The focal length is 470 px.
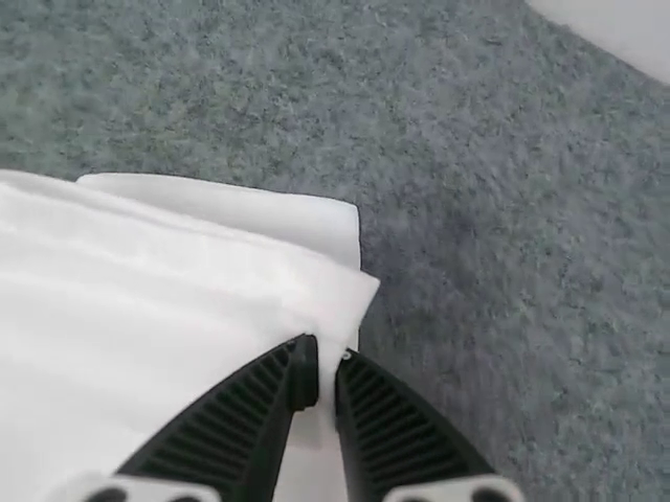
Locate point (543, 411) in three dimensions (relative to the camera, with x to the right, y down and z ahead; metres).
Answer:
(0.088, 0.071, 0.209)

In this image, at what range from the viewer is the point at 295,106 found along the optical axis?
7.97 inches

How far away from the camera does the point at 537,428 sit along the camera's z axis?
0.206 meters

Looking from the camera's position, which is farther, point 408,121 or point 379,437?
point 408,121

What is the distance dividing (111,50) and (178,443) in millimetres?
162

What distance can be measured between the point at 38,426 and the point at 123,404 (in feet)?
0.079

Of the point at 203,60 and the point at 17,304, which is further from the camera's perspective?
the point at 203,60

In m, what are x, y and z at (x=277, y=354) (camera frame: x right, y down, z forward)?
(-0.017, 0.026, 0.118)

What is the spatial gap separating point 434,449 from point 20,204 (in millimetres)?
141

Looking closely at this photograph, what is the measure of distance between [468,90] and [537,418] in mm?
157

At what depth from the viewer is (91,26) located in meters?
0.184

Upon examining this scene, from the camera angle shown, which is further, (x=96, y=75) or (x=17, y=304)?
(x=96, y=75)

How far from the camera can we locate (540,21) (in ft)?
0.857

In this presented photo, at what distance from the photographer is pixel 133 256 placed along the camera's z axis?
151 millimetres

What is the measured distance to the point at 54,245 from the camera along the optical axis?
0.148m

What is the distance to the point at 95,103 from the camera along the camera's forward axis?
0.584 ft

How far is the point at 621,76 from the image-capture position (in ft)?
0.893

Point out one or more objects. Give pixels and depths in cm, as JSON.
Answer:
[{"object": "white shirt", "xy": [158, 324], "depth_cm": 15.0}]
